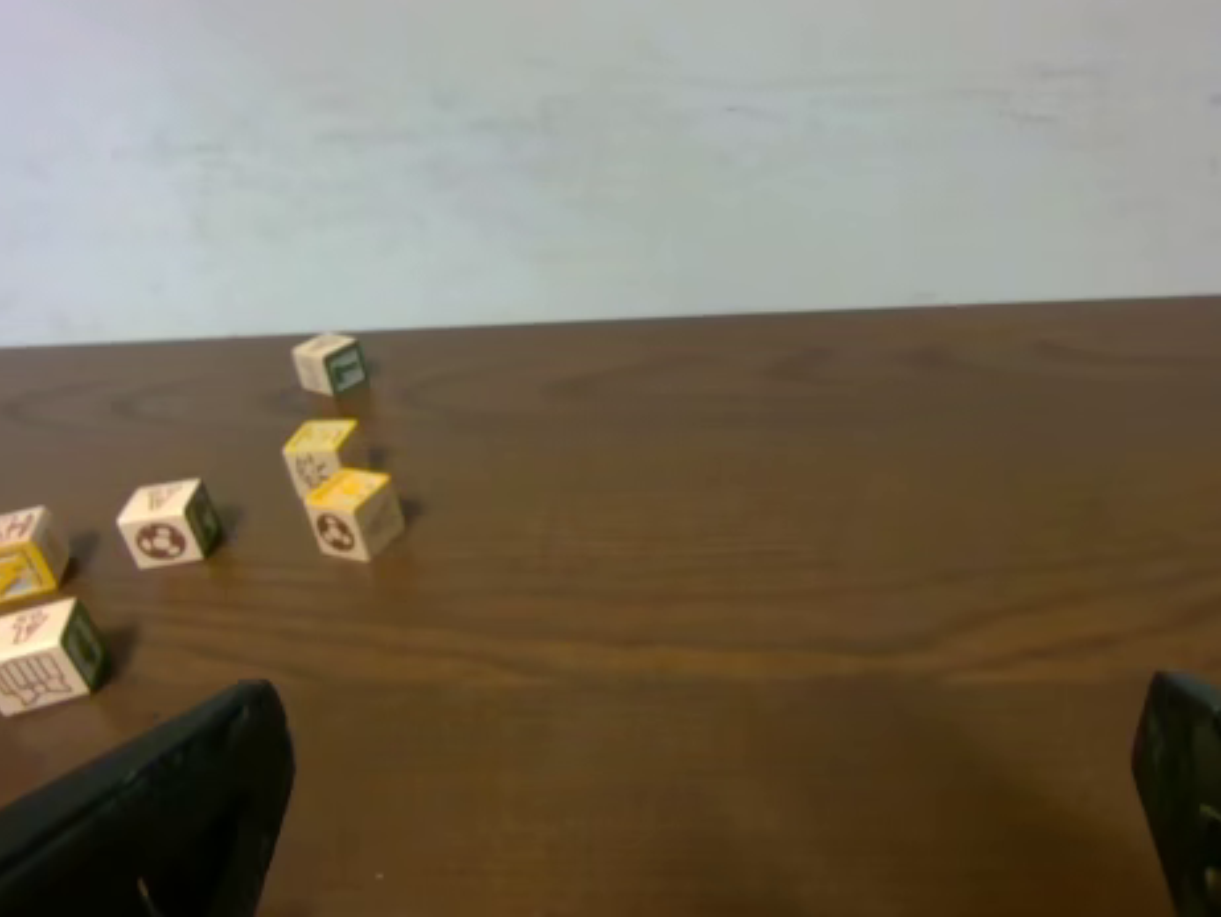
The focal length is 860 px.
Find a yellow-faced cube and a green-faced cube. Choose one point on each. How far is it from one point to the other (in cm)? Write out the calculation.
Yellow-faced cube: at (352, 506), depth ≈ 39.0 cm
Green-faced cube: at (329, 363), depth ≈ 53.4 cm
Gap across the image ≈ 10.6 cm
Depth gap = 53.4 − 39.0 = 14.4 cm
Total distance = √(gap across the image² + depth gap²) = √(10.6² + 14.4²) = 17.9 cm
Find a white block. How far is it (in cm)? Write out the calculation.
Position in the image: (170, 524)
Opposite edges: (162, 485), (175, 563)
Span in pixels = √((175 − 162)² + (563 − 485)²) = 79 px
True span ≈ 3.7 cm
Distance = focal length × true span / span in pixels = 860 × 3.7 / 79 = 40.3 cm
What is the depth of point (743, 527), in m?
0.404
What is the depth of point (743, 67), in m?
0.523
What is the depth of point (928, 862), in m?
0.257
